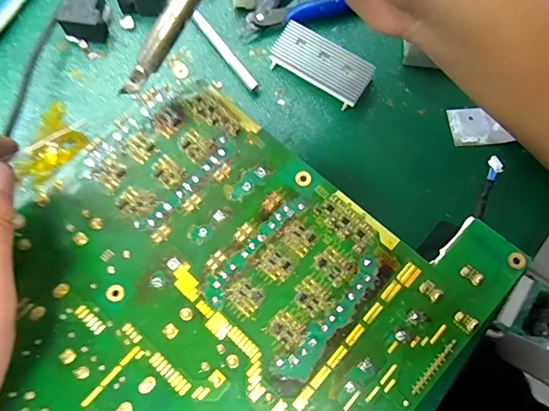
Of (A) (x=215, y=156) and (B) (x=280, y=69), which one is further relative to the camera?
(B) (x=280, y=69)

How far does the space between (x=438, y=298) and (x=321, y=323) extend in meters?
0.053

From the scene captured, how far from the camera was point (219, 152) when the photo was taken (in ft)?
0.664

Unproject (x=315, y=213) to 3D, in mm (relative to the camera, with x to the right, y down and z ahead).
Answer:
(20, 4, 192)

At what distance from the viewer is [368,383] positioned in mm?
172

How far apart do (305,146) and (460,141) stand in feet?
0.348

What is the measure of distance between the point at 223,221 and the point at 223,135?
0.045 metres

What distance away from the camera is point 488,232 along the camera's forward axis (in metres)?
0.182

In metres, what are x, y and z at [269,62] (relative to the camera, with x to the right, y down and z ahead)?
(-0.003, -0.103, 0.289)

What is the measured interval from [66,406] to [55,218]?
85 mm

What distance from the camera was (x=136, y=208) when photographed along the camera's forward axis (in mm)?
195

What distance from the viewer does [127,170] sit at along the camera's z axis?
7.91 inches

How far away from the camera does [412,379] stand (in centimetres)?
17.0

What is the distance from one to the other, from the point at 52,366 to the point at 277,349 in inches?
3.94

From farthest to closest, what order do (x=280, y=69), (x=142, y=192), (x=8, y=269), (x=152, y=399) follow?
1. (x=280, y=69)
2. (x=142, y=192)
3. (x=152, y=399)
4. (x=8, y=269)

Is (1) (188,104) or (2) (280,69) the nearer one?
(1) (188,104)

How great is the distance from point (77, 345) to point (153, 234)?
5.9 cm

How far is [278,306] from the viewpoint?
0.182 m

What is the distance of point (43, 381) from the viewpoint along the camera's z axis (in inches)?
6.93

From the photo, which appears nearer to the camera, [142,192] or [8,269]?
[8,269]

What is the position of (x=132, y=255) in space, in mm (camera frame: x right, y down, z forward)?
(-67, 24, 190)

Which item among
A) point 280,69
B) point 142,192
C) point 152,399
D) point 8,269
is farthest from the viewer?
point 280,69

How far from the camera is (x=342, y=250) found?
7.33 inches
